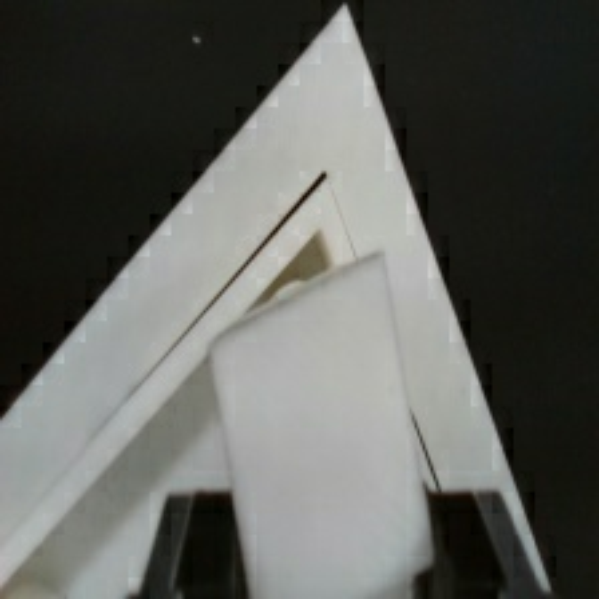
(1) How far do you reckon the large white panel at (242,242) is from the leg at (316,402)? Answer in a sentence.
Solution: The large white panel at (242,242) and the leg at (316,402) sit about 6.5 cm from each other.
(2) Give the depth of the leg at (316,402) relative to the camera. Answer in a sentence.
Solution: The leg at (316,402) lies at roughly 7.4 cm from the camera.
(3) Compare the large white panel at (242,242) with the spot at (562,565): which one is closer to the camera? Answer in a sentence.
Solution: The nearer to the camera, of the large white panel at (242,242) and the spot at (562,565), is the large white panel at (242,242).
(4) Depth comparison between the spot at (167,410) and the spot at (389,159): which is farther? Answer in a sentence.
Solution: Ranking the spot at (167,410) and the spot at (389,159) by depth, the farther comes out as the spot at (167,410).
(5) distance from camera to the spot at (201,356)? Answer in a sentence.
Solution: The spot at (201,356) is at a depth of 13.5 cm.
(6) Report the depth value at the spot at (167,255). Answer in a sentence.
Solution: Relative to the camera, the spot at (167,255) sits at a depth of 13.3 cm.
